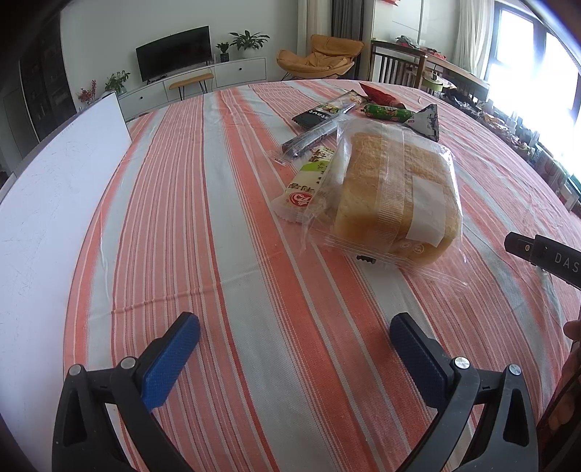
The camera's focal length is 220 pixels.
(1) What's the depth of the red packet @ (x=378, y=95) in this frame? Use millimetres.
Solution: 326 millimeters from the camera.
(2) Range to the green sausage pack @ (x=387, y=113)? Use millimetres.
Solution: I'd say 279 millimeters.
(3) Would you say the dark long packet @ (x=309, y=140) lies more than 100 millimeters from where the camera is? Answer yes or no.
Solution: yes
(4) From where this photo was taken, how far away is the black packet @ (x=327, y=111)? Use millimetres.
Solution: I'd estimate 265 millimeters.
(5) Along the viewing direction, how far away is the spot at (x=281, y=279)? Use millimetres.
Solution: Looks like 127 millimeters.
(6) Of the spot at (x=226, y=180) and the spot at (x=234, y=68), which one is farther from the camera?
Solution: The spot at (x=234, y=68) is further away.
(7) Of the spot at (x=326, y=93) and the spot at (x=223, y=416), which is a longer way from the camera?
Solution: Farther: the spot at (x=326, y=93)
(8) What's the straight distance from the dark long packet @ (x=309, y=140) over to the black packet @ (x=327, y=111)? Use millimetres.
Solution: Approximately 94 millimeters.
